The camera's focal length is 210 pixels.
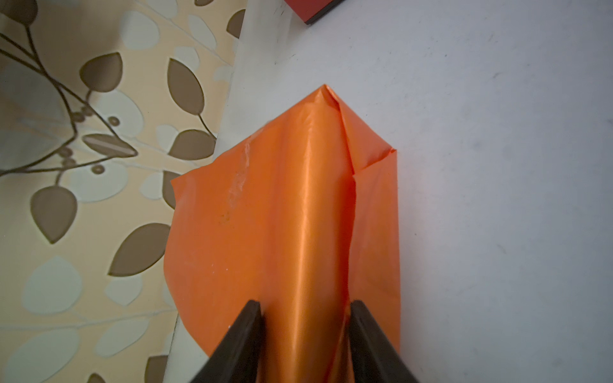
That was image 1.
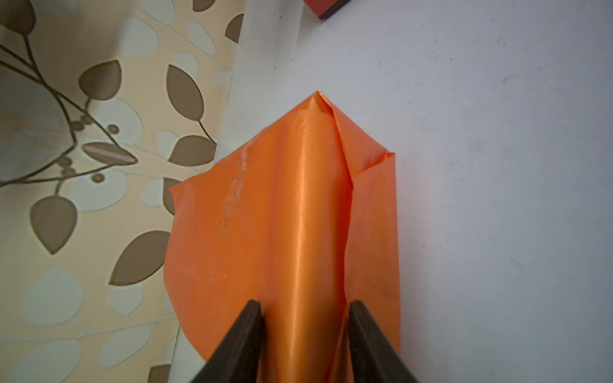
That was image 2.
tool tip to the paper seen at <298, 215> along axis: 16 mm.
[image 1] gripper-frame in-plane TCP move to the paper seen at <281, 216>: Left: 10 mm; up: 33 mm.
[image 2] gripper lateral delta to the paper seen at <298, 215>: Left: 2 mm.
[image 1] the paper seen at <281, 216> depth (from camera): 99 mm.
